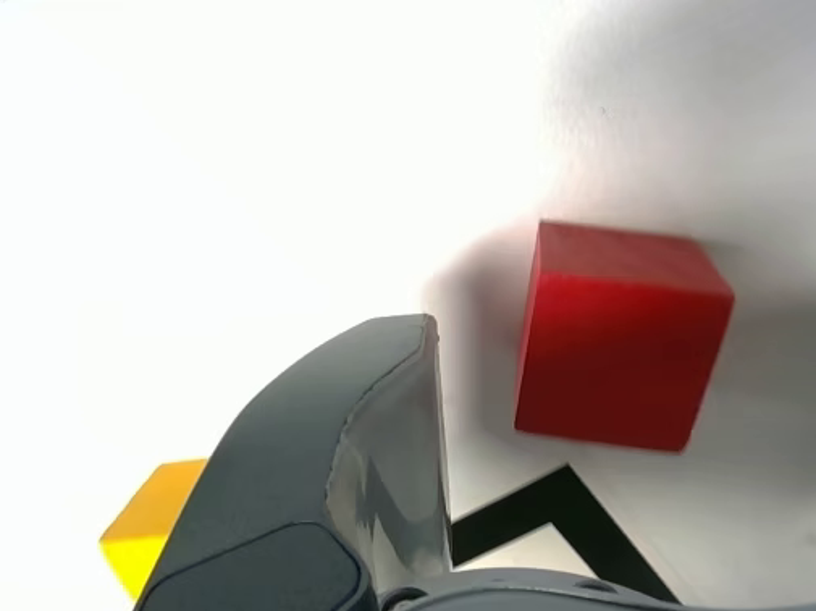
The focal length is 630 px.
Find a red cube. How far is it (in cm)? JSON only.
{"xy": [629, 309], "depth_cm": 13.0}
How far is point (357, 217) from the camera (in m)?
0.169
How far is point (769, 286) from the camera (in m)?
0.163
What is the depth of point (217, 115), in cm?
16.1
